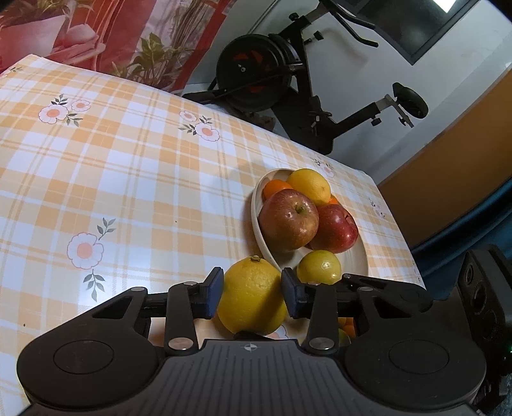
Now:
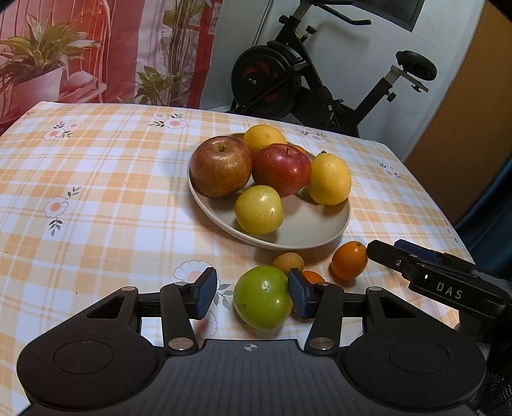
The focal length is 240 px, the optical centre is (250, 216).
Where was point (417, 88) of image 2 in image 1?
[403, 121]
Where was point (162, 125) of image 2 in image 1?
[193, 132]
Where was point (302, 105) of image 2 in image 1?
[285, 105]
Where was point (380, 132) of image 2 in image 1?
[351, 147]
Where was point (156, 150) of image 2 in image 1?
[198, 173]
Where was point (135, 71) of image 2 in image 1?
[139, 36]
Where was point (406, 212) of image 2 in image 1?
[390, 255]
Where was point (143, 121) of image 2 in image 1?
[170, 120]
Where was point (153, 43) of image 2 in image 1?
[169, 9]
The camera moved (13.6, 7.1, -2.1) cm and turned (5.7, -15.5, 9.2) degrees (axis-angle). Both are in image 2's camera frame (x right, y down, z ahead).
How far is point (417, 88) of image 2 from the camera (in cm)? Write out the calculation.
Same point in image 1: (403, 121)
Lens distortion: too large to triangulate
Depth by eye ~ 77.3 cm
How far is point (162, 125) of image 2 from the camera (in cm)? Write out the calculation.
Same point in image 1: (193, 132)
Lens distortion: too large to triangulate
Depth by eye ~ 34.8 cm
